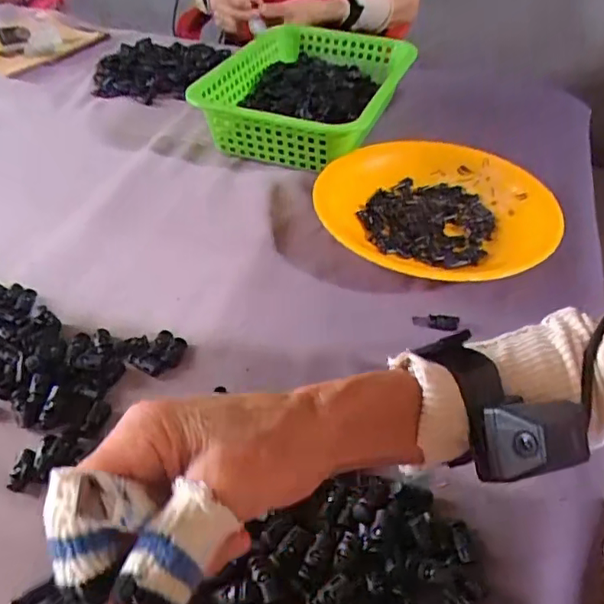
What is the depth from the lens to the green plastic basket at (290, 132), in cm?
75.5
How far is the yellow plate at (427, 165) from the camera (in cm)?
59.5
